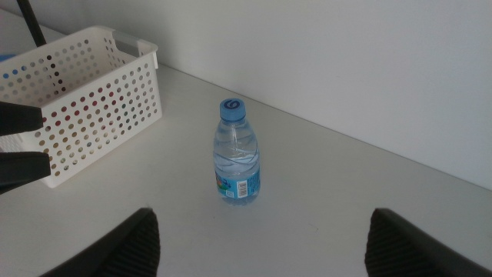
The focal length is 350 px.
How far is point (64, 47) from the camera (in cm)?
64.4
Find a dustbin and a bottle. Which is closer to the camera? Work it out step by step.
Dustbin: at (84, 100), depth ≈ 52.0 cm
Bottle: at (237, 151), depth ≈ 44.3 cm
Depths: 44.3 < 52.0
Closer to the camera: bottle
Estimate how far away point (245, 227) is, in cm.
48.1
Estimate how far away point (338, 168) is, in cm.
56.6
